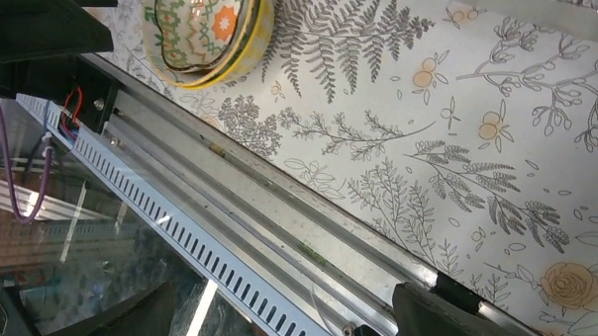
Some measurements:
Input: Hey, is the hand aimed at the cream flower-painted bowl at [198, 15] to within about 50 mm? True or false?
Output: false
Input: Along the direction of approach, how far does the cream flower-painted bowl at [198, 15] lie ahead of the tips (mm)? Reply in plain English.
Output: 277 mm ahead.
